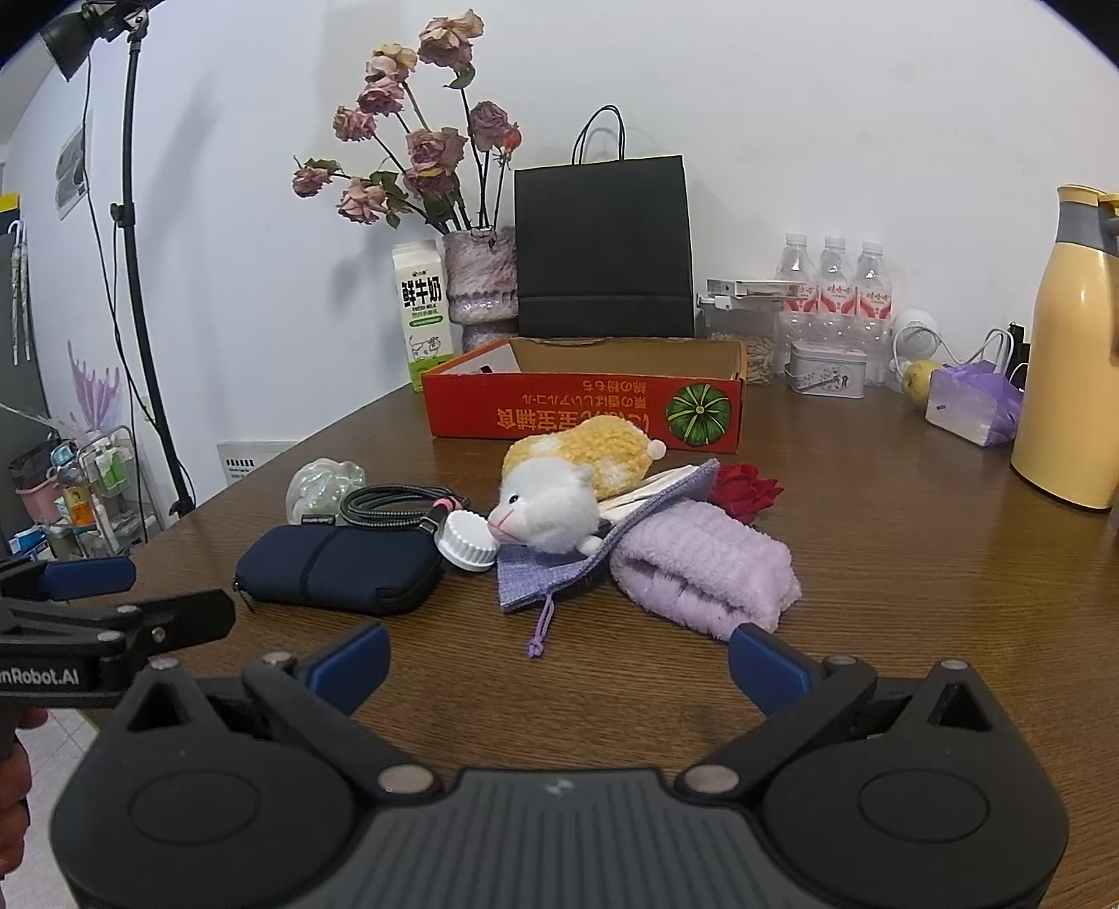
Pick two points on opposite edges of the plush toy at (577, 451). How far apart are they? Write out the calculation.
Physical span ≈ 8.7 cm
Opposite edges: (524, 439), (648, 467)
Span in pixels = sqrt((648 - 524)^2 + (467 - 439)^2) = 127 px
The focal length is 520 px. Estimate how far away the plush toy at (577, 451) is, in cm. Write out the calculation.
Depth = focal length * physical span / span in pixels = 520 * 8.7 / 127 = 35.6 cm
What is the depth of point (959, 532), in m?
0.308
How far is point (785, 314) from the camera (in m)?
0.670
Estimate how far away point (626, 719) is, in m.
0.208
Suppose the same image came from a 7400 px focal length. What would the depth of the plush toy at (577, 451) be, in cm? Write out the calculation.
Depth = focal length * physical span / span in pixels = 7400 * 8.7 / 127 = 506.9 cm
